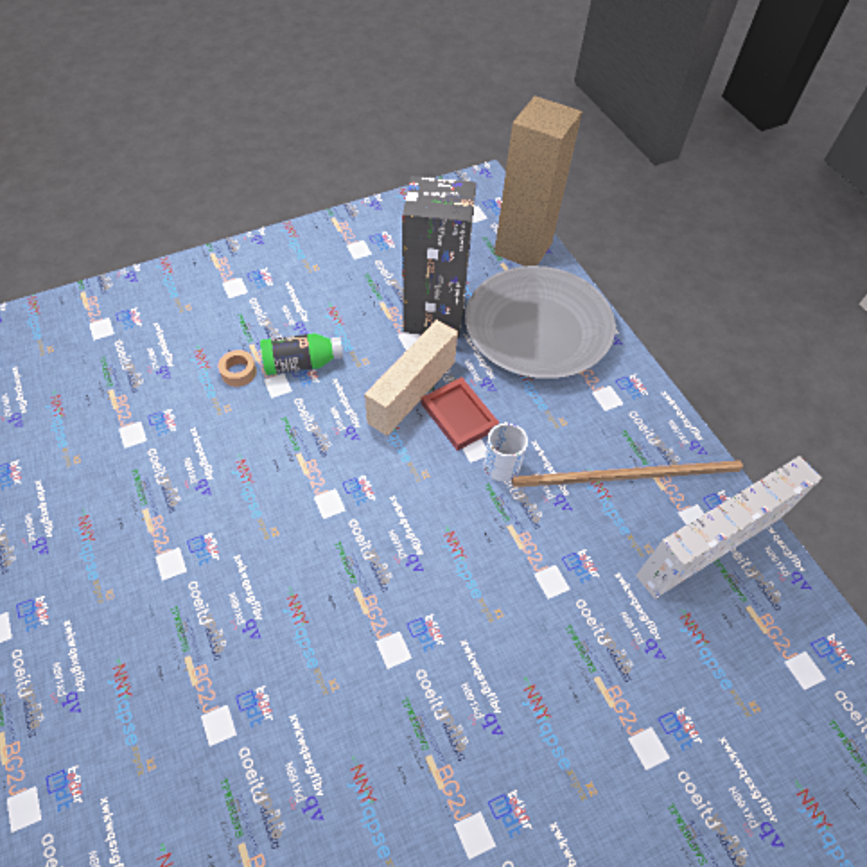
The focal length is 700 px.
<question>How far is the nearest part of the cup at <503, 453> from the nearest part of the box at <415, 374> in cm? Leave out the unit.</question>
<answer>12</answer>
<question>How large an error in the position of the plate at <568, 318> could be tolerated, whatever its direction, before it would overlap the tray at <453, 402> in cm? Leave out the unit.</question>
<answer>4</answer>
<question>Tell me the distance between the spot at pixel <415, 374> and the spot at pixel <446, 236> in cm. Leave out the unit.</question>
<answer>17</answer>
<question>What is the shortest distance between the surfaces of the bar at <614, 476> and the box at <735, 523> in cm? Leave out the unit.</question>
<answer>4</answer>
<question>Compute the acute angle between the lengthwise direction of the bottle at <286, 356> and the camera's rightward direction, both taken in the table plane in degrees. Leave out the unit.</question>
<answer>11</answer>
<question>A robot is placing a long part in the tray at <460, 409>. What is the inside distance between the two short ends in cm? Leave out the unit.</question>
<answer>7</answer>
